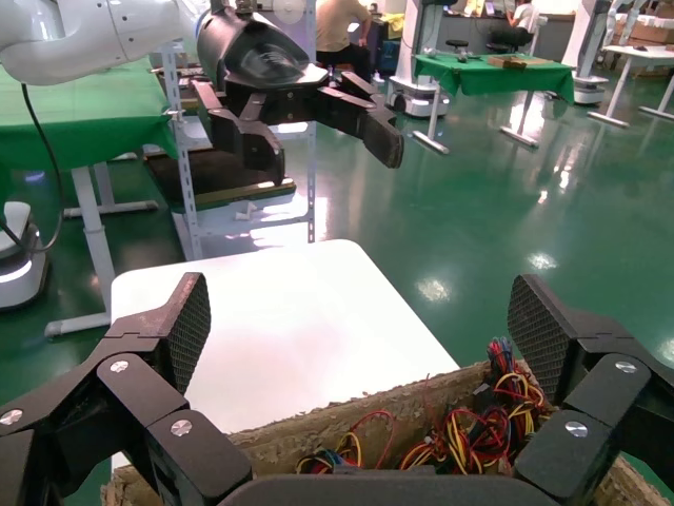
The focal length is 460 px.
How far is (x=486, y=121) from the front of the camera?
13.271ft

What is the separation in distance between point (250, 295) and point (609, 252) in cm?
206.2

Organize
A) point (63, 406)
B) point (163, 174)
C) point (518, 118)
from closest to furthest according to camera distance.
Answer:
point (63, 406) → point (163, 174) → point (518, 118)

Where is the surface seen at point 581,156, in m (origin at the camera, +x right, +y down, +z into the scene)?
(1.812, -0.714, 3.426)

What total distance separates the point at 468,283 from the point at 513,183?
4.013 feet

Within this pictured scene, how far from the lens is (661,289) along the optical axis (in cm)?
206.1

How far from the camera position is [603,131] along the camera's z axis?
3.98 meters

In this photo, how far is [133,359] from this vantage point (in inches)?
3.89

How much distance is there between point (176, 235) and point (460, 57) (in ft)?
8.22

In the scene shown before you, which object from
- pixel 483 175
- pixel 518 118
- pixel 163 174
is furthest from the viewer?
pixel 518 118

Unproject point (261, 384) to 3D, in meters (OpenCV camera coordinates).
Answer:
(-0.123, 0.214, 0.743)

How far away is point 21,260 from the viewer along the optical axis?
1741 millimetres

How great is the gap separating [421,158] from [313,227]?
1.66 meters

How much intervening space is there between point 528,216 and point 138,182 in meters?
2.29

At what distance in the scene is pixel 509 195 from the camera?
109.23 inches

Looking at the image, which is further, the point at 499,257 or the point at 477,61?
the point at 477,61

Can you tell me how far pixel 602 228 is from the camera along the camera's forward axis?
2.51m

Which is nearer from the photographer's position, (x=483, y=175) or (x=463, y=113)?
(x=483, y=175)

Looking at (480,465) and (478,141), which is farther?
(478,141)

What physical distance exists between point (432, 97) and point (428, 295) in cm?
248.4

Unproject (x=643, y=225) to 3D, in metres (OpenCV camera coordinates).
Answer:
(1.696, -0.154, 2.553)

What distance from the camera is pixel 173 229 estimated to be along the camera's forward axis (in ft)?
7.62

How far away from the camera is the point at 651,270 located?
218.6 cm
